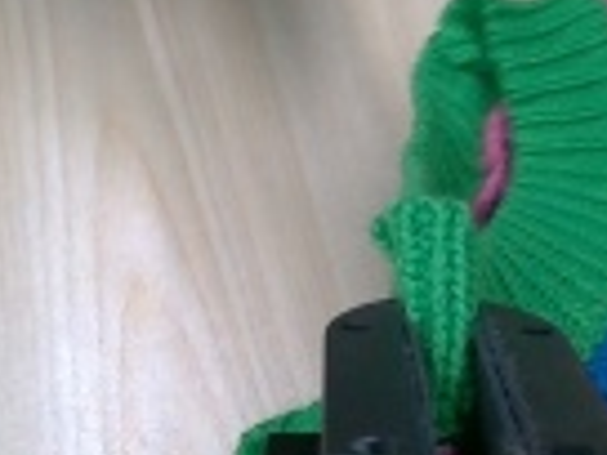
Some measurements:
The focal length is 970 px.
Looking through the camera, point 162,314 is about 19 cm away.
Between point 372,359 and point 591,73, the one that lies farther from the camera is point 591,73.
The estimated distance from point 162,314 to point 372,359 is 10 cm.
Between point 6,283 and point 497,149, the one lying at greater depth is point 6,283.
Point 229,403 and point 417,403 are 10 cm apart.
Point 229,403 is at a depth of 18 cm.
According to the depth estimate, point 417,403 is 9 cm from the camera.
